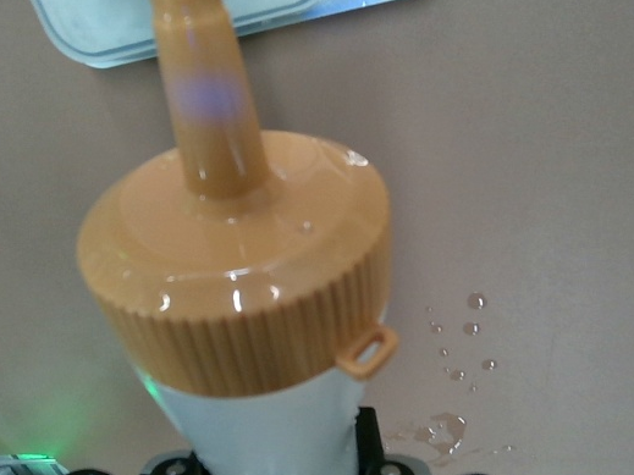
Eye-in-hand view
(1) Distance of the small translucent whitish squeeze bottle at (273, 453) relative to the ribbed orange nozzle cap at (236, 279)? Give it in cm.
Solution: 4.5 cm
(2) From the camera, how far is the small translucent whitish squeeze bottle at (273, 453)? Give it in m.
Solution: 0.101 m
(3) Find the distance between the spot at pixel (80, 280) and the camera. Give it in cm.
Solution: 36.2 cm
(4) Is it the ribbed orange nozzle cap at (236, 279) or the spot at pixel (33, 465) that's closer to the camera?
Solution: the ribbed orange nozzle cap at (236, 279)
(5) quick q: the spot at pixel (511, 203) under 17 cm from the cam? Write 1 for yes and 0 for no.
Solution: 0
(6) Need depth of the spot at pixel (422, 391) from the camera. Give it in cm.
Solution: 36.1 cm
